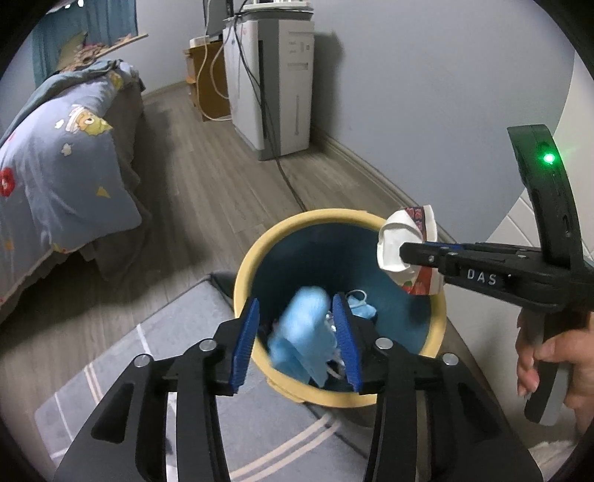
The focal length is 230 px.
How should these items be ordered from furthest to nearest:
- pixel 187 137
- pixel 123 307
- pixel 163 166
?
pixel 187 137
pixel 163 166
pixel 123 307

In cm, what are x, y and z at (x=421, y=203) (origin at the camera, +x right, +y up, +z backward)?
(37.2, 12.6, -60.9)

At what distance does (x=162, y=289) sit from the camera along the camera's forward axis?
1.709 ft

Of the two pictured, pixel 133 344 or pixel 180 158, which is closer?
pixel 133 344

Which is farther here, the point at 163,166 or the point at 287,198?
the point at 163,166

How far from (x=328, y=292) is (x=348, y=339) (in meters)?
0.380

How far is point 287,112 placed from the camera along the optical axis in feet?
2.457

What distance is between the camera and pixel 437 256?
0.148 metres

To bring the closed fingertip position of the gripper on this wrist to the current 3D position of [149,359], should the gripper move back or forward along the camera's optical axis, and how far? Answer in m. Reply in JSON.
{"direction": "back", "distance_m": 0.067}

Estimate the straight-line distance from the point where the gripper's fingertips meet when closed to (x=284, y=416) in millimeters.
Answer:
158

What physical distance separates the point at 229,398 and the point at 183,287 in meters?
0.397

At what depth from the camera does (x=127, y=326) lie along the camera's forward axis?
0.447 m

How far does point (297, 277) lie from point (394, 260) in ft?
0.673

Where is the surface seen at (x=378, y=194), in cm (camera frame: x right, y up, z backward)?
(27.9, 17.7, -74.7)

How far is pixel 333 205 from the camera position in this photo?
2.353 feet

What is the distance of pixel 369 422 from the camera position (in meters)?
0.348

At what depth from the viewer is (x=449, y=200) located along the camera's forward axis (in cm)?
51.1

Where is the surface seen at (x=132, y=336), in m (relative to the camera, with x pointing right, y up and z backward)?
(-0.222, -0.123, -0.231)

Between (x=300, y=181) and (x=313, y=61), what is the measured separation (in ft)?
1.529

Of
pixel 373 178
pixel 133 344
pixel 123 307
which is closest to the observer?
pixel 133 344

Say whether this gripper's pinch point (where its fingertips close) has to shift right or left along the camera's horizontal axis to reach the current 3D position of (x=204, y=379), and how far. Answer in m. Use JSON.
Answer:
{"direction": "left", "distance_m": 0.029}

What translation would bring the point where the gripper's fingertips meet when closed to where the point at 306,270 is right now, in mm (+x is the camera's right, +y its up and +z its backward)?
(14, -7, -248)

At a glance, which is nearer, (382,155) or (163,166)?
(382,155)

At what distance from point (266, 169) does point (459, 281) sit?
0.814 metres

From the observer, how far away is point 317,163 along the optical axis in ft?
2.838

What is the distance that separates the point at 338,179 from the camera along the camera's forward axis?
80.3cm

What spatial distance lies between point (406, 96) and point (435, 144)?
15.6 cm
